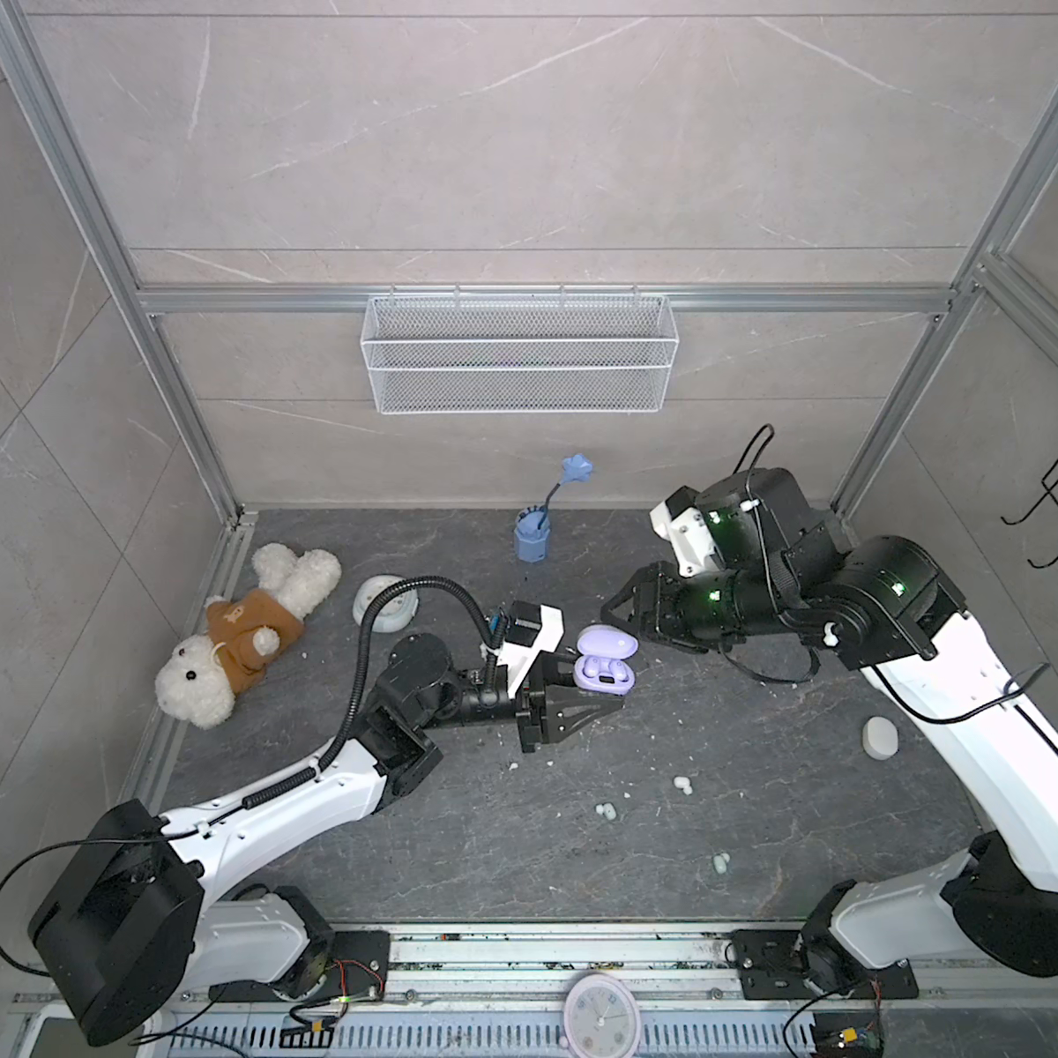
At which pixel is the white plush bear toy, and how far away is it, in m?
(294, 584), 0.986 m
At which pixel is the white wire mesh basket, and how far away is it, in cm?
(500, 362), 89.8 cm
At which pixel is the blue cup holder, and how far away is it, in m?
(533, 524), 1.088 m
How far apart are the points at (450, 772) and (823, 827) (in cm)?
50.8
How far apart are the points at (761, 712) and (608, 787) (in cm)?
26.6
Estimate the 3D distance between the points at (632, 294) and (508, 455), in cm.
37.5
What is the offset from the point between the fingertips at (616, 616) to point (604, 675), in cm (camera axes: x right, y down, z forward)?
-1.6, 5.5, -2.4
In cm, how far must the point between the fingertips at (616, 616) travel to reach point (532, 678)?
10.7
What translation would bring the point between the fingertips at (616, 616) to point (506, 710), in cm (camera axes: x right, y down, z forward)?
-11.1, 8.8, -2.7
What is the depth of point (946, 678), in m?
0.399
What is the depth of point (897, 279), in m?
0.932
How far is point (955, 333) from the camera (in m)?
0.966
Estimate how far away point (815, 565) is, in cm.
46.0
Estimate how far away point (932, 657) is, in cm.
39.9
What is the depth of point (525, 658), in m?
0.586
